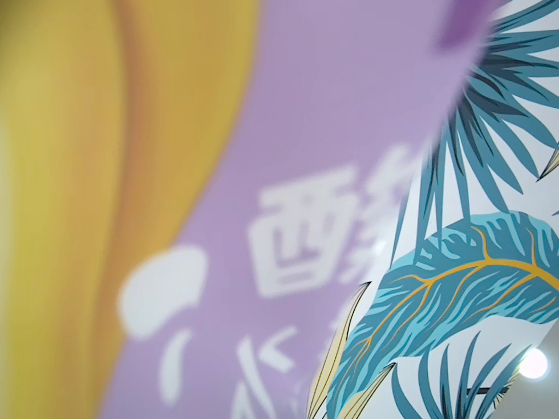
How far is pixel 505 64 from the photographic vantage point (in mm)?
658

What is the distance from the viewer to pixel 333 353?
696 mm

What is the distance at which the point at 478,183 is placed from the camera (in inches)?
27.75

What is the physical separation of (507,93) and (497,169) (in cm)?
10.9

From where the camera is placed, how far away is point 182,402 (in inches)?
2.61

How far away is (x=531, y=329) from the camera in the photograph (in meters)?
0.839

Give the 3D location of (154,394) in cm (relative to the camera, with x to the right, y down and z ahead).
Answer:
(-2.3, 3.1, 6.7)

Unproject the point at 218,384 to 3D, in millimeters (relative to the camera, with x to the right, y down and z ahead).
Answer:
(-12, 30, 73)

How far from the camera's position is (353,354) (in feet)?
2.334

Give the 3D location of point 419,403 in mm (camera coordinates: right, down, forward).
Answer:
(235, 322, 793)

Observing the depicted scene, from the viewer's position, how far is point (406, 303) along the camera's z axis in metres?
0.721

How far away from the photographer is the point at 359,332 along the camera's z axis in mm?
702

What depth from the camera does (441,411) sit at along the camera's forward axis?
817 millimetres
